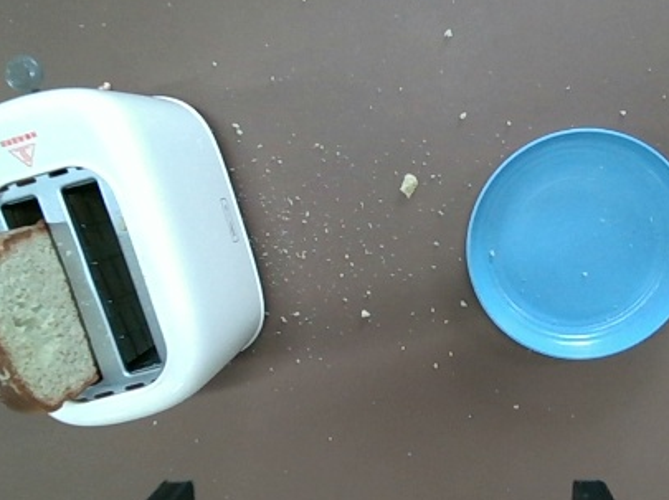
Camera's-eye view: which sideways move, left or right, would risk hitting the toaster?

left

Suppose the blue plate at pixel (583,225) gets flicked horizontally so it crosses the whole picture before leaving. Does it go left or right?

left

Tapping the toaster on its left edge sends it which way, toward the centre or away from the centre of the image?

toward the centre

